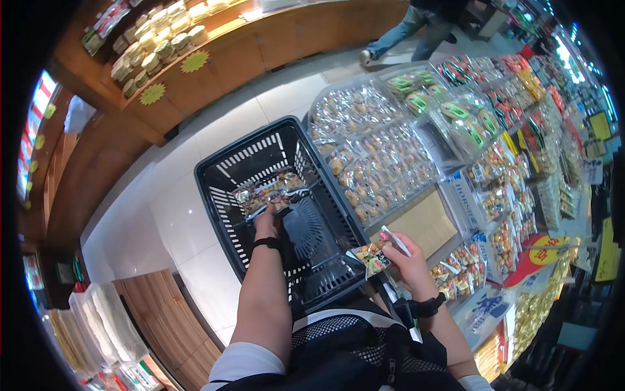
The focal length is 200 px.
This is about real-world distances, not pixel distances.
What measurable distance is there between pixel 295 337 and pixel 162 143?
160.3 centimetres

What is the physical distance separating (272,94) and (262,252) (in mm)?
1288

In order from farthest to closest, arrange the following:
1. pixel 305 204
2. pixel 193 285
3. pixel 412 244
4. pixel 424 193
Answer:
pixel 193 285
pixel 305 204
pixel 424 193
pixel 412 244

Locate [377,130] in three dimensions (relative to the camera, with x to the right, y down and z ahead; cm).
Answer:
(15.1, -17.9, 50.8)

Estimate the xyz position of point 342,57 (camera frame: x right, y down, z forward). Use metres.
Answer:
(0.174, -1.207, 1.429)

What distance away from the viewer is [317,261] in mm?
679

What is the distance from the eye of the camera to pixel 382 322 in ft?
1.183

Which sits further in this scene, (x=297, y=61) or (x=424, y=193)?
(x=297, y=61)

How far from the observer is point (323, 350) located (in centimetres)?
27.4

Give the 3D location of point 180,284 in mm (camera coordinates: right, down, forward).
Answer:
(-987, 611, 1039)

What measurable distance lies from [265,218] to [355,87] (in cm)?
47.6

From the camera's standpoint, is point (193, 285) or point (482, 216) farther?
point (193, 285)

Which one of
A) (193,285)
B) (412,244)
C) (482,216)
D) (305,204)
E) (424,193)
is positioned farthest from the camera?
(193,285)

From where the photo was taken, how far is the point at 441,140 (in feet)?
1.709

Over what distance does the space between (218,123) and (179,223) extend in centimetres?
77.4

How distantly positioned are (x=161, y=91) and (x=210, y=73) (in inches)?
13.87

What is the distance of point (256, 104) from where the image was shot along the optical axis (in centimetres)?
131.5

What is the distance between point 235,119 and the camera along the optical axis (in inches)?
50.20

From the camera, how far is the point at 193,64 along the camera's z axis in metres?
0.793

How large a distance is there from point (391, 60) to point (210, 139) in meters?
1.685

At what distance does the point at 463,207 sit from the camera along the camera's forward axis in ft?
1.581

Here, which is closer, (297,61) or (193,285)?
(193,285)

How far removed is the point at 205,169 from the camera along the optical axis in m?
0.469
